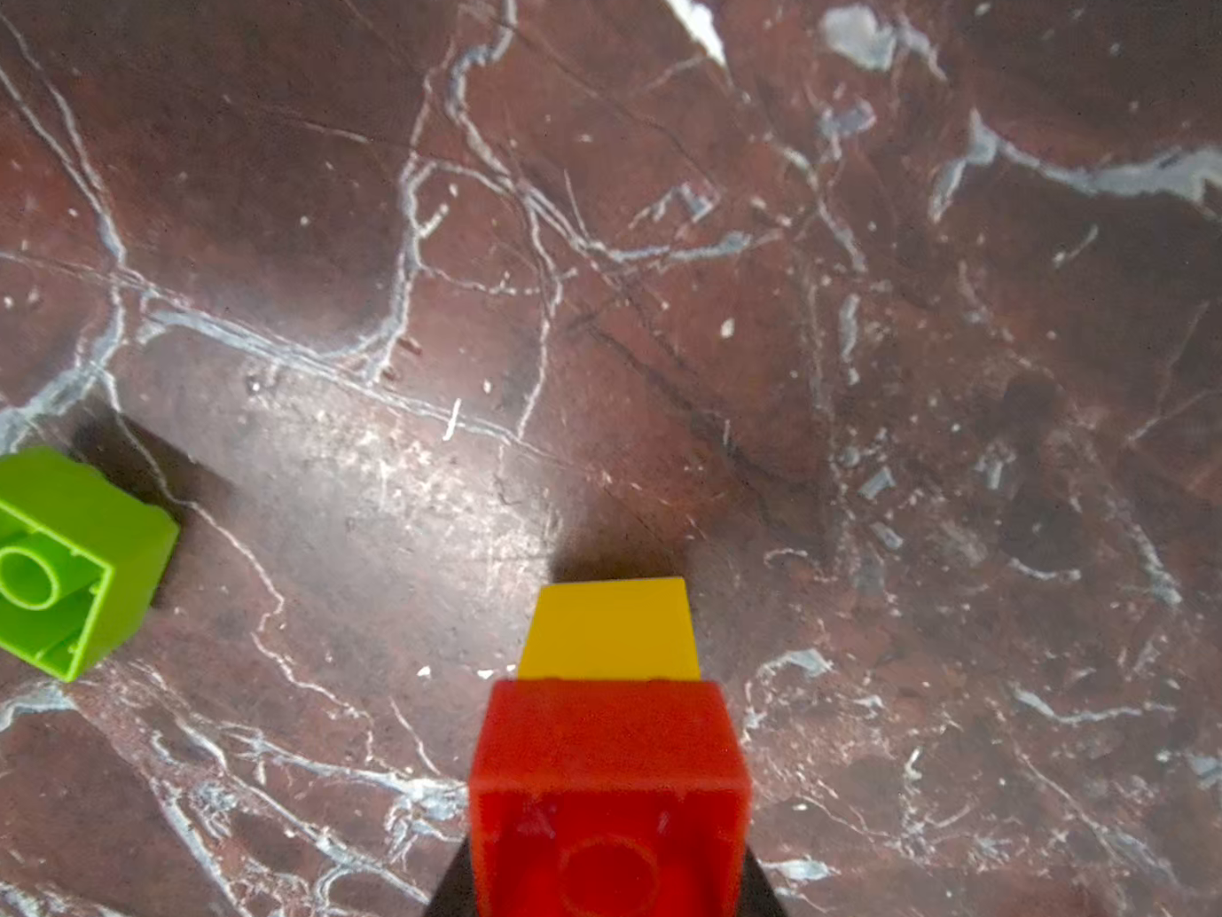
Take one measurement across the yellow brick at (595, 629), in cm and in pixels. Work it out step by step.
Physical size ≈ 3.1 cm
Edge pixels: (529, 629), (693, 629)
Apparent size = 693 - 529 = 164 px
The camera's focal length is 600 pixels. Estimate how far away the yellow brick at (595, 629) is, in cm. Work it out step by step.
Distance from the camera = focal length · physical size / apparent size = 600 · 3.1 / 164 = 11.3 cm
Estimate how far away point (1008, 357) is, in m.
0.116
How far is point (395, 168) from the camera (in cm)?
11.0
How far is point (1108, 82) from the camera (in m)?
0.100
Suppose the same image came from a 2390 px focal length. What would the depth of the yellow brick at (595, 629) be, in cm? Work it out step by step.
Distance from the camera = focal length · physical size / apparent size = 2390 · 3.1 / 164 = 45.2 cm
